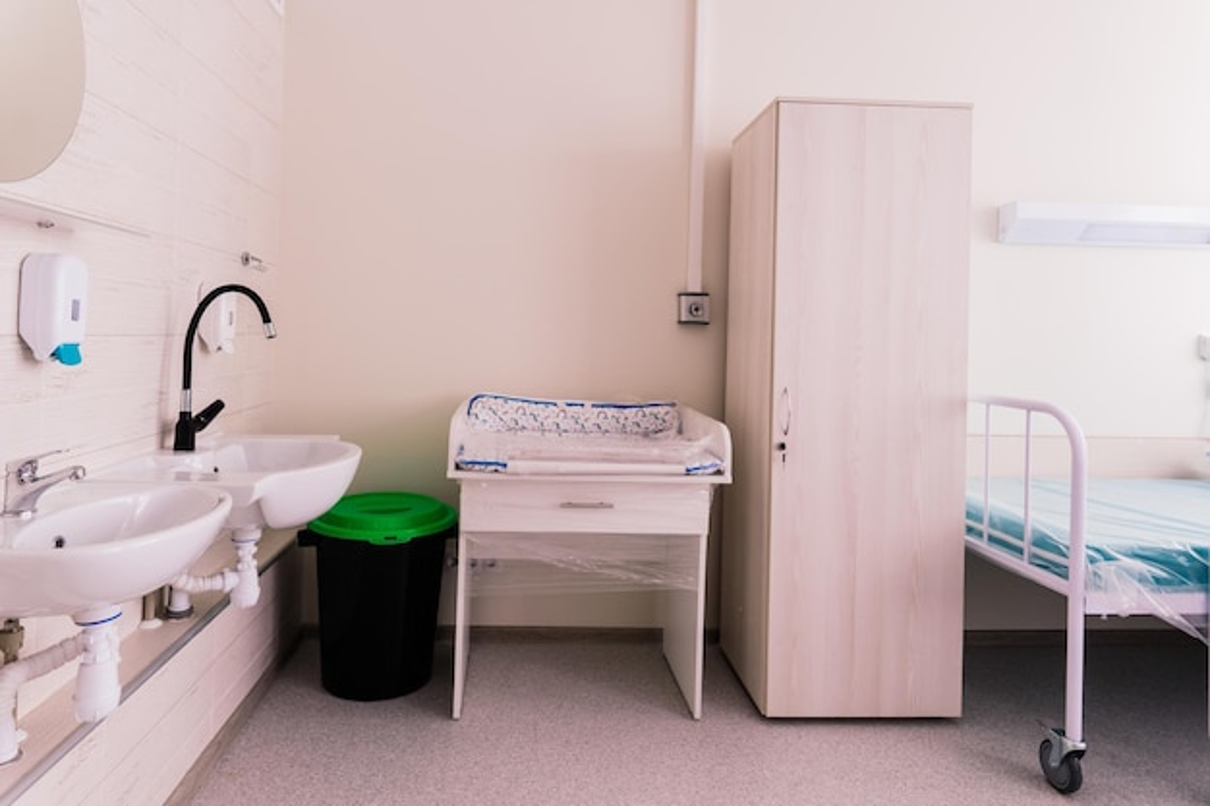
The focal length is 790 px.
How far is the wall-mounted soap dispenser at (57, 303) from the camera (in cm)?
132.2
